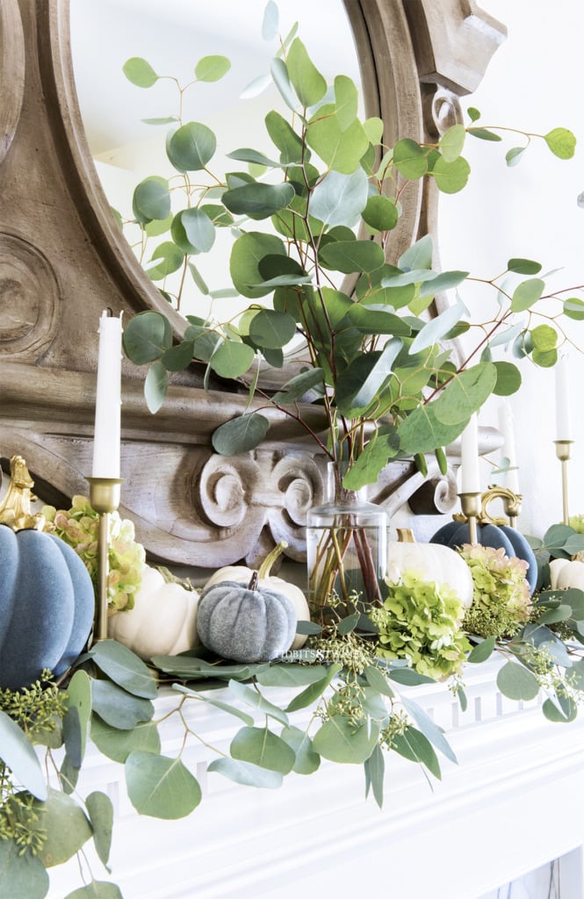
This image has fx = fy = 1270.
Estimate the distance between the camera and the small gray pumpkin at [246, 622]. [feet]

3.7 feet.

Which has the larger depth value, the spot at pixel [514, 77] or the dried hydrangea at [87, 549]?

The spot at pixel [514, 77].

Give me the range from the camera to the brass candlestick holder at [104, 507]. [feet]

3.7 feet.

